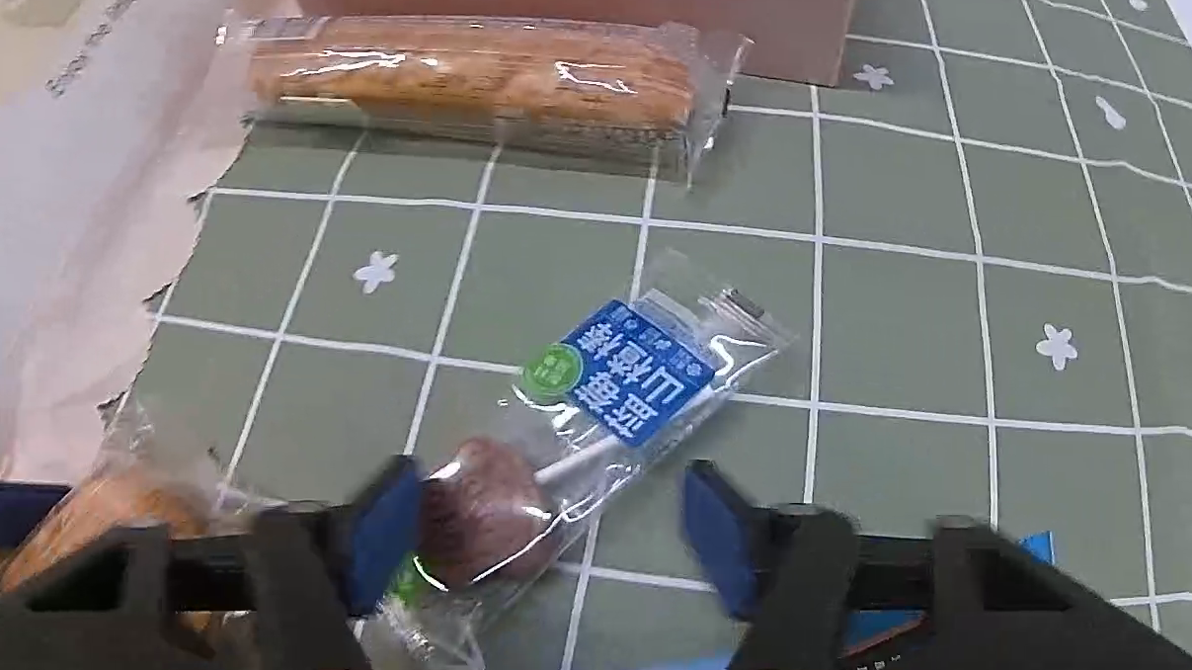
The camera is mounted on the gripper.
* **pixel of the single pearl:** can't see any single pearl
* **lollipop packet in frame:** Y
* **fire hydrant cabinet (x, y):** not in the image
